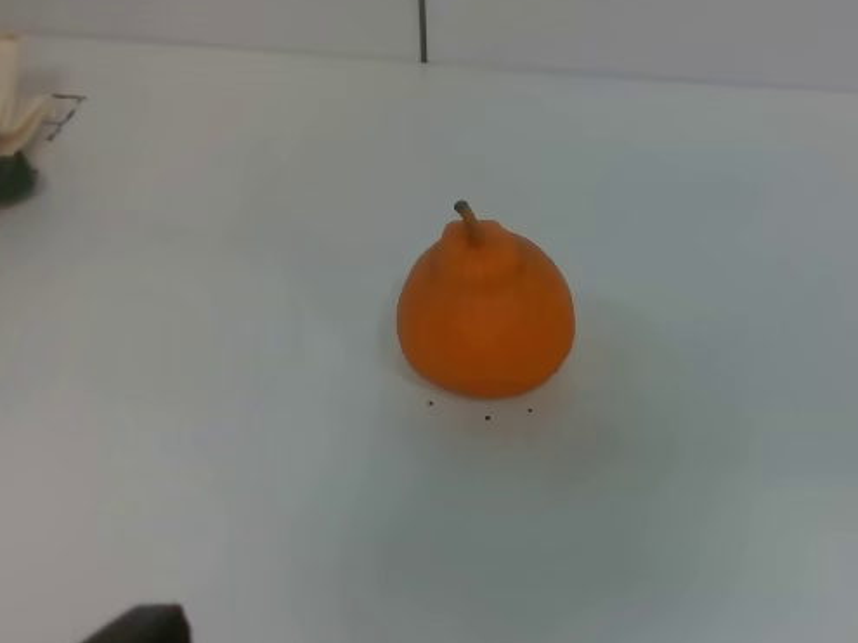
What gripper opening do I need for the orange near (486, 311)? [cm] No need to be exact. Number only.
8

